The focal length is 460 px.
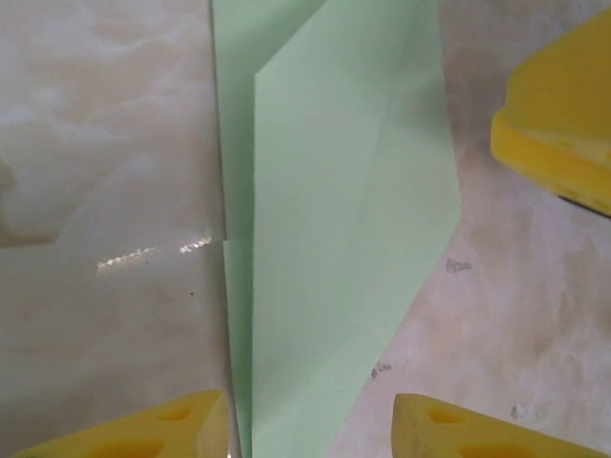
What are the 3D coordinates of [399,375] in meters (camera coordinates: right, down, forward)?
(0.033, 0.052, 0.160)

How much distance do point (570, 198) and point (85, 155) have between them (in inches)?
5.87

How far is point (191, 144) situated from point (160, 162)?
0.010 m

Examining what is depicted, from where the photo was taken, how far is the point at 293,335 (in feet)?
0.462

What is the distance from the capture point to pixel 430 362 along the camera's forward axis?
16.8 cm

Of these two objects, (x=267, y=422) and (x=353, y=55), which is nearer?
(x=267, y=422)

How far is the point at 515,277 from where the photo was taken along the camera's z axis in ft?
0.644

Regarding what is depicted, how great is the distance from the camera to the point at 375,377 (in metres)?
0.155

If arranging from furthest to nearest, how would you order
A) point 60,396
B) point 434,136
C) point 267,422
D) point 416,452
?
1. point 434,136
2. point 267,422
3. point 60,396
4. point 416,452

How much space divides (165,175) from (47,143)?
0.094 ft

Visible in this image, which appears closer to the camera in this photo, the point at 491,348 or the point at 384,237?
the point at 384,237

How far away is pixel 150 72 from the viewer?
0.125 metres

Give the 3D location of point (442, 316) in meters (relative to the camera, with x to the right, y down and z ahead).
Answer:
(0.052, 0.033, 0.173)

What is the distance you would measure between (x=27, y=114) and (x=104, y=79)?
0.81 inches

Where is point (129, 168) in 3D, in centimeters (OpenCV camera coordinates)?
(-4.6, -1.6, 12.0)

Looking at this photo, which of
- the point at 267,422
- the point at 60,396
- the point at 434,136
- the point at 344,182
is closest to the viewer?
the point at 60,396

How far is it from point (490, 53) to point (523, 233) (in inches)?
3.12

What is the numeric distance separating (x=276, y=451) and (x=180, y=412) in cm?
6.6

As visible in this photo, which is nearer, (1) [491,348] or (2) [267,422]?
(2) [267,422]

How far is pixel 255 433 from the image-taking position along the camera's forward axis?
13.2cm

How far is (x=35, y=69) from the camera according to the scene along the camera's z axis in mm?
111

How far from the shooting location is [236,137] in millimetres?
136

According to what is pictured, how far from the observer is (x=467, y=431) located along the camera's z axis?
0.235ft
